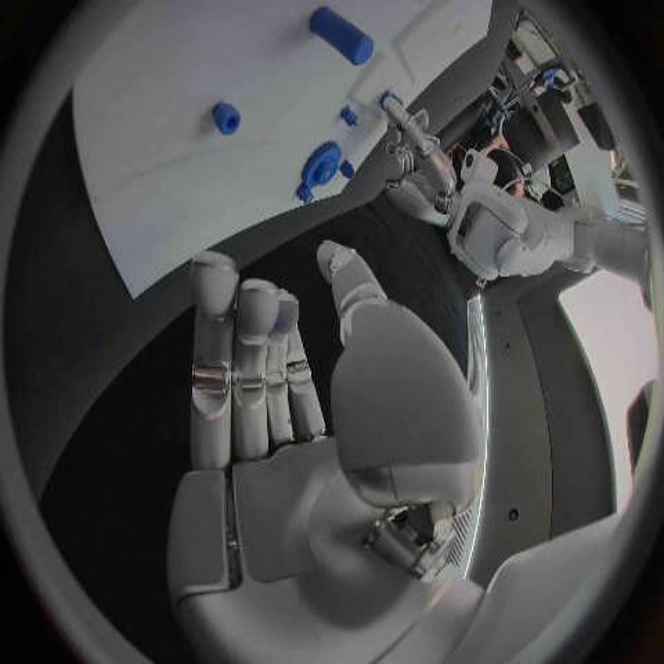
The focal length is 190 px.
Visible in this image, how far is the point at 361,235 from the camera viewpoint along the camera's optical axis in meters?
1.167

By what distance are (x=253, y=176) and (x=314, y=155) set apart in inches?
3.21

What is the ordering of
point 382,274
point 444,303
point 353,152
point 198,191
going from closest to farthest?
point 198,191 < point 353,152 < point 382,274 < point 444,303

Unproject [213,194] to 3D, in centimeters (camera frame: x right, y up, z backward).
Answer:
(-9.9, 9.6, -12.9)

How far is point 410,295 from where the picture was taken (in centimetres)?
139.7

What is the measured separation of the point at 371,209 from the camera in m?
1.284

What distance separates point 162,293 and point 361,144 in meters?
0.336

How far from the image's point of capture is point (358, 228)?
45.68 inches

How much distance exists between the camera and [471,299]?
2.325 meters

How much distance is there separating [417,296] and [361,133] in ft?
4.689

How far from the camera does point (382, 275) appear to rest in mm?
1218

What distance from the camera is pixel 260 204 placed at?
0.199 m

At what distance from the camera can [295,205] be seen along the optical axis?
269 millimetres

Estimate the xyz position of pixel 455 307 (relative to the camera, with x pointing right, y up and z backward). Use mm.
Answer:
(1607, 238, -2009)

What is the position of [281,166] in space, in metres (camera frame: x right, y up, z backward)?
(-0.050, 0.144, -0.170)

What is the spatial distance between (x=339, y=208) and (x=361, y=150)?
23.6cm

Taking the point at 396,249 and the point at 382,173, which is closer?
the point at 382,173

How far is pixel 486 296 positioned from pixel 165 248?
10.412 ft

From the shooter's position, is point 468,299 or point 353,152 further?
point 468,299

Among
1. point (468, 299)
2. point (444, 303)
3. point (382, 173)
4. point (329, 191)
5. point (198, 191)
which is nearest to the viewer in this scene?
point (198, 191)

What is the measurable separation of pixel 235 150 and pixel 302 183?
5.20 inches

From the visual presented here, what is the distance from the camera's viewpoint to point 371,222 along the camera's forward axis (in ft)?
4.119
